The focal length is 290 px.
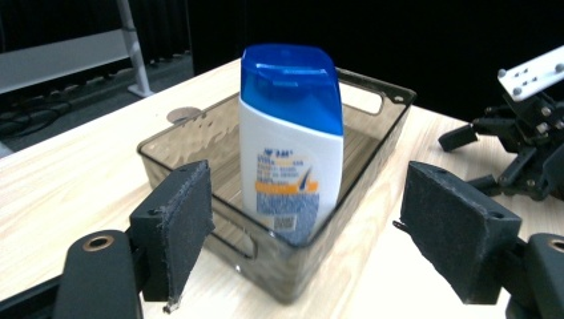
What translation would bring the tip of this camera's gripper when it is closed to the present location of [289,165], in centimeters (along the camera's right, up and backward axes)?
(-0.6, 0.3, -3.5)

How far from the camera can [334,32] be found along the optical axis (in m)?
1.07

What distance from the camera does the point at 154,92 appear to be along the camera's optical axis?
174.9cm

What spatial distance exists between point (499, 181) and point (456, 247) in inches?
9.87

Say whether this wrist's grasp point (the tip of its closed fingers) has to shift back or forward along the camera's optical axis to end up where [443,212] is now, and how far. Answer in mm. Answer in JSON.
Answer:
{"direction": "back", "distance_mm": 33}

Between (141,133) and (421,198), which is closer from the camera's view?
(421,198)

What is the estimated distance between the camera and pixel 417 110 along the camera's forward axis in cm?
45.9

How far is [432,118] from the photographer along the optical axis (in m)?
0.44

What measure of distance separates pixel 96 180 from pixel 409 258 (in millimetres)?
312

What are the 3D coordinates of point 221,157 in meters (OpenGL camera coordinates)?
(-0.066, 0.002, -0.320)

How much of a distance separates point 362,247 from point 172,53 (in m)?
2.29

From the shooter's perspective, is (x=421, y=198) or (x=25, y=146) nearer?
(x=421, y=198)

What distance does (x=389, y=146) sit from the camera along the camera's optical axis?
0.29 meters

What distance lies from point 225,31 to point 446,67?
98.4cm

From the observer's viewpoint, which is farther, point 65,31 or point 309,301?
point 65,31

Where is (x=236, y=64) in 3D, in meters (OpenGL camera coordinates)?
(-0.086, 0.182, -0.554)

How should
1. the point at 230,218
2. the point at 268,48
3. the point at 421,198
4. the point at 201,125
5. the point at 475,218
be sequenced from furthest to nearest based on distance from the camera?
the point at 201,125, the point at 230,218, the point at 268,48, the point at 421,198, the point at 475,218

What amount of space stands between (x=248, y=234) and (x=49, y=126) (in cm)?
168.8

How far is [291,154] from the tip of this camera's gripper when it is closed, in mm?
32

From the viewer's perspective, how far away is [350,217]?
0.870ft

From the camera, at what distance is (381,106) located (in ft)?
1.20

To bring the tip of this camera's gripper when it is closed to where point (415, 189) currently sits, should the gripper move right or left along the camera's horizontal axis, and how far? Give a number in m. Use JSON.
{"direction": "right", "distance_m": 0.032}

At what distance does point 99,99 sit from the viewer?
5.447 ft

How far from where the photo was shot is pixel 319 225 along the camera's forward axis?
7.40 inches

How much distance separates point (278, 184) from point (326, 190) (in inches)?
1.21

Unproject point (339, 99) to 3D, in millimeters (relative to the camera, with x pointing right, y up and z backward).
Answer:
(28, 28, -135)

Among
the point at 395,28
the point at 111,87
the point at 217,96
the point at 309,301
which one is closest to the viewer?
the point at 309,301
